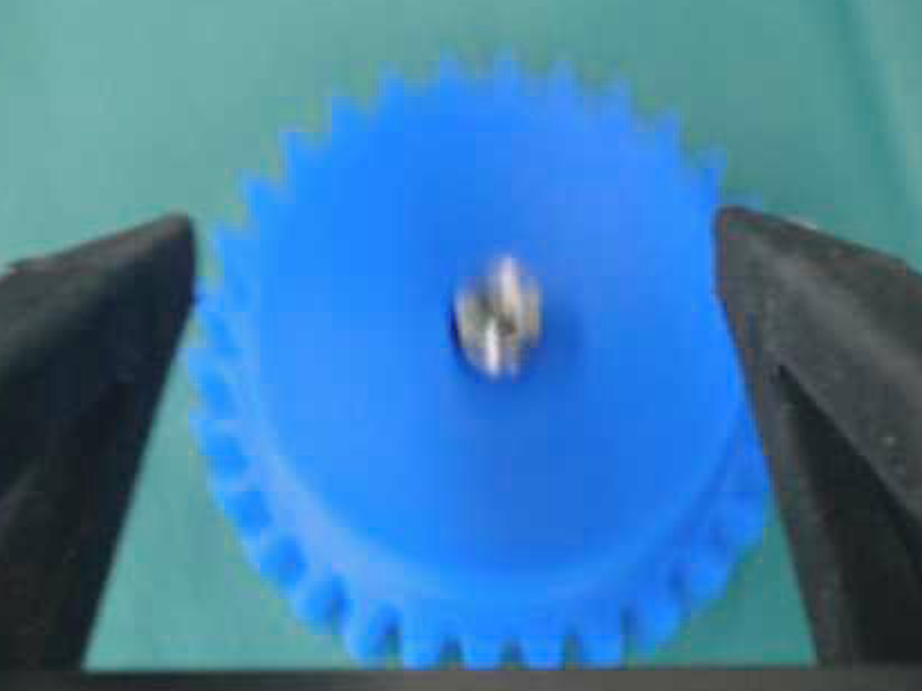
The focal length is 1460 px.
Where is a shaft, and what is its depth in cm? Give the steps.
Location: (499, 315)
Opposite edges: (496, 259), (496, 380)
Size in the image = 380 − 259 = 121 px
True size ≈ 1.7 cm
Depth = focal length × true size / size in the image = 1460 × 1.7 / 121 = 20.5 cm
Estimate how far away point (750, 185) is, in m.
0.235
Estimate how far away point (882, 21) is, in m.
0.242
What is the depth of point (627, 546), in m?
0.193
